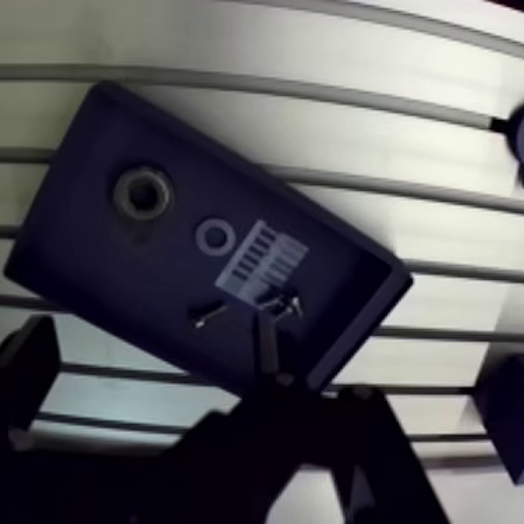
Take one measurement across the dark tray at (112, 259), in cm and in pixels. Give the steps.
Actual size ≈ 20.9 cm
Edges: (49, 173), (357, 349)
Size in the image = √((357 − 49)² + (349 − 173)²) = 355 px
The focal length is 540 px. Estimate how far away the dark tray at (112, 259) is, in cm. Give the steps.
Depth = focal length × actual size / size in the image = 540 × 20.9 / 355 = 31.8 cm
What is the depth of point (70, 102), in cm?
28.0
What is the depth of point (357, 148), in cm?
29.8
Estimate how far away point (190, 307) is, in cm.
33.1
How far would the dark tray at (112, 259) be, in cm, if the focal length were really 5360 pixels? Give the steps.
Depth = focal length × actual size / size in the image = 5360 × 20.9 / 355 = 315.6 cm
